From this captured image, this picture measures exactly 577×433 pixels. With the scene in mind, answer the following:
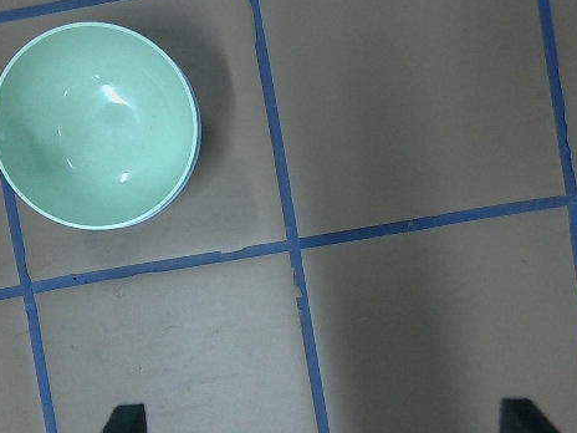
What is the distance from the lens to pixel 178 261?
0.511 m

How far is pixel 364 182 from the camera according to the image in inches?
19.70

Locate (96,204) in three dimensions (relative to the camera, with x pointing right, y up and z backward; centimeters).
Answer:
(-15.7, 1.0, -47.3)

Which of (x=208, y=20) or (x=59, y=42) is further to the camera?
(x=208, y=20)

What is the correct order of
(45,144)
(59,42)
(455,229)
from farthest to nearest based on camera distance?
(455,229)
(45,144)
(59,42)

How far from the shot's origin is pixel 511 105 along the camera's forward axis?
48.9 cm

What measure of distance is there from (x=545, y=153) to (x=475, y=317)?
153 millimetres

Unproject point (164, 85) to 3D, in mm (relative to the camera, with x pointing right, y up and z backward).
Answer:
(-101, 107, -470)

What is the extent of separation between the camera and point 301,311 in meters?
0.511

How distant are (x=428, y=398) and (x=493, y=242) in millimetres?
150

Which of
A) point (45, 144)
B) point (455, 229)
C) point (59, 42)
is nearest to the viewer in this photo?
point (59, 42)

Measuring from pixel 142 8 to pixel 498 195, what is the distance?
34.2 cm

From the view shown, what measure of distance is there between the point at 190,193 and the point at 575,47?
0.345 metres

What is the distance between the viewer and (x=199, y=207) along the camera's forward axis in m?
0.506

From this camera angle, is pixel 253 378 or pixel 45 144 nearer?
pixel 45 144

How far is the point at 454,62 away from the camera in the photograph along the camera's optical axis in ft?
1.594

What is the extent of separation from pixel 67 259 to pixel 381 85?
0.312m

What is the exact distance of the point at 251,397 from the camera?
0.519 meters

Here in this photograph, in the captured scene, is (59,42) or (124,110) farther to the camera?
(124,110)

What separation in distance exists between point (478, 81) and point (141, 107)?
28.5cm

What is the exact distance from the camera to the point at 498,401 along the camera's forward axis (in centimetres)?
51.9

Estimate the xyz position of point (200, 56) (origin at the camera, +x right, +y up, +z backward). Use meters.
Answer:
(-0.075, 0.136, -0.491)

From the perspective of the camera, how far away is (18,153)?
17.60 inches
